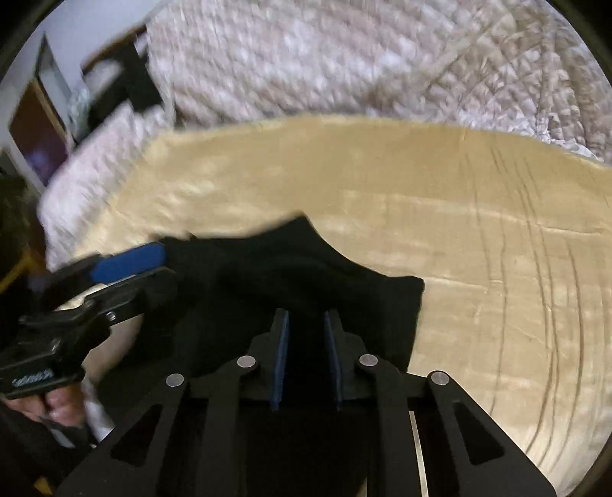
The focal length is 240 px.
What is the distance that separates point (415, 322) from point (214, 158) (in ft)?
1.196

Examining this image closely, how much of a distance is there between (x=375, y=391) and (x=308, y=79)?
16.46 inches

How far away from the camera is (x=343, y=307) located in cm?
12.2

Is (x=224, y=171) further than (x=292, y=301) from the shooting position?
Yes

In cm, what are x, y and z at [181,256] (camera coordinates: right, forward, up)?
(-10.0, 17.4, 0.0)

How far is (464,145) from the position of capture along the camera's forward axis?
20.5 centimetres

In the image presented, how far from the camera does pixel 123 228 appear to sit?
0.305m

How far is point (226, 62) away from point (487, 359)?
55.9cm

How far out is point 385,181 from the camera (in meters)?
0.204

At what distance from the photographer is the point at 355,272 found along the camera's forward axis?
13.6 centimetres

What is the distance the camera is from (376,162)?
8.81 inches

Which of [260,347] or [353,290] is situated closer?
[260,347]

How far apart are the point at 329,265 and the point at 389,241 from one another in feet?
0.187

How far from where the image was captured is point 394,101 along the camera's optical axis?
288 millimetres

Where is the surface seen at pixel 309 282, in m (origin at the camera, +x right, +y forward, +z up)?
(0.003, 0.132, -0.015)

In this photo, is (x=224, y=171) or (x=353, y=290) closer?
(x=353, y=290)

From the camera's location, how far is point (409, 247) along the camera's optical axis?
0.157 m
